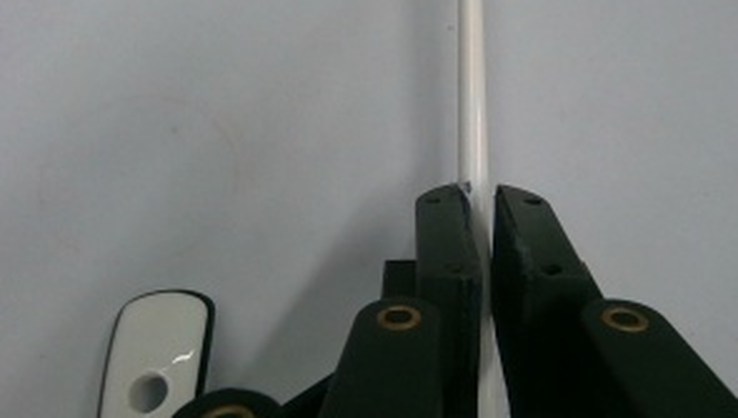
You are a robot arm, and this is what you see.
- Depth estimate for point <451, 158>, please. Report lengths in cm. Reply in plain English.
- Somewhere near 13.1 cm.
- I want the one farther from the camera, point <323, 349> or point <659, 116>. Reply in plain English.
- Point <659, 116>, I'd say.
- Could you check if point <616, 284> is closer to the camera than 19 cm? True or false?
- true
- How far does the camera sit from point <88, 294> (cm)? Reply in plain English.
- The camera is 11.6 cm from point <88, 294>.
- Guess how far point <561, 344> is from the lens. Report lengths in cm. Reply in plain English.
- Close to 7.0 cm.
- Let me know the depth of point <196, 83>. Report lengths in cm. Reply in plain English.
- Around 13.2 cm.
- So how far is point <323, 349> from point <659, 116> (cm)? Reply in plain English.
- 10.7 cm or so.
